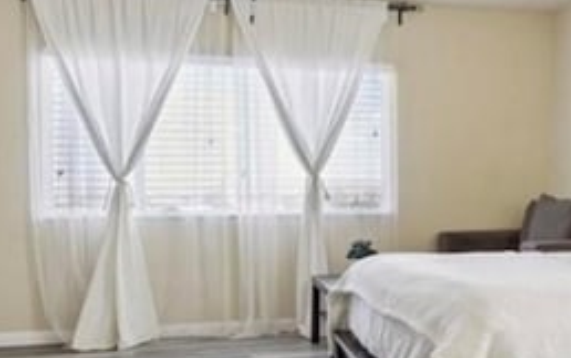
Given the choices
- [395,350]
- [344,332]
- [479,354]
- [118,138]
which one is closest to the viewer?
[479,354]

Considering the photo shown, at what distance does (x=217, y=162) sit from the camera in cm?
542

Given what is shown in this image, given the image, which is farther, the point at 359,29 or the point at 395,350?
the point at 359,29

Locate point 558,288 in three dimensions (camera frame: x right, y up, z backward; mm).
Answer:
(747, -300, -1859)

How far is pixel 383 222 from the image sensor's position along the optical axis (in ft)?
18.2

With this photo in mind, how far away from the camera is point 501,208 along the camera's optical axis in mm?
5714

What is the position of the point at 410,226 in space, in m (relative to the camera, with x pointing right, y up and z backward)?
(1.01, -0.38, -5.62)

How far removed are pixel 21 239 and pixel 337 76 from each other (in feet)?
8.11

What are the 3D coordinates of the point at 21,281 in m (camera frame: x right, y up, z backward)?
(-1.75, -0.71, -5.30)

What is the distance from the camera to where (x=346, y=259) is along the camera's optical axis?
18.0ft

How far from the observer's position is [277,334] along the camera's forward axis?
5295 mm

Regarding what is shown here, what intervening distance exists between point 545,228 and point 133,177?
291 cm

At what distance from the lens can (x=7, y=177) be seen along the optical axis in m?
5.30

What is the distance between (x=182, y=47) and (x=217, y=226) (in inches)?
51.2

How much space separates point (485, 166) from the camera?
5.68 m

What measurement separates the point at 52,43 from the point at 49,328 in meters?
1.94

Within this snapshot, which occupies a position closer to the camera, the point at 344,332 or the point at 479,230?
the point at 344,332

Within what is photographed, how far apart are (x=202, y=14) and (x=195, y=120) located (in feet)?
2.49

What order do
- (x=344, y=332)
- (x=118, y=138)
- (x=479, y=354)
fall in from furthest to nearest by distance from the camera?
(x=118, y=138) → (x=344, y=332) → (x=479, y=354)

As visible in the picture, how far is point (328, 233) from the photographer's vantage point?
551 centimetres

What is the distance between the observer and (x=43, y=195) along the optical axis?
5295mm

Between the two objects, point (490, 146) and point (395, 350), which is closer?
point (395, 350)

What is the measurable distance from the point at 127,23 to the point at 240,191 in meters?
1.39
